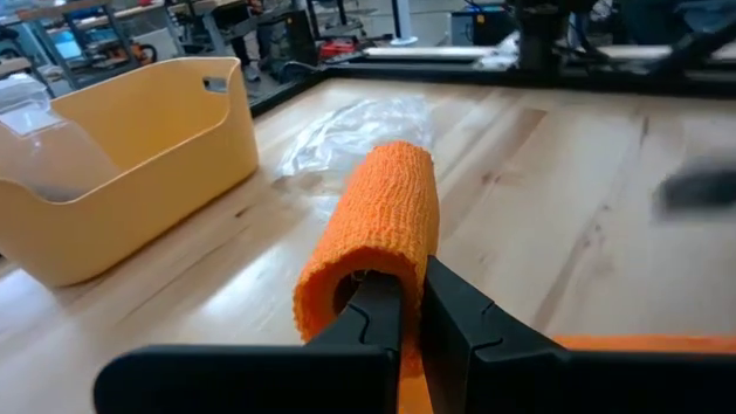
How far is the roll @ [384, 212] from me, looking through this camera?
About 10.2 centimetres.
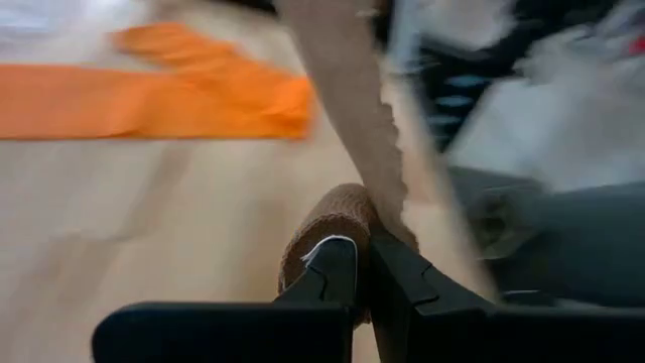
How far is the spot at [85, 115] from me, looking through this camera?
About 25.6 centimetres.
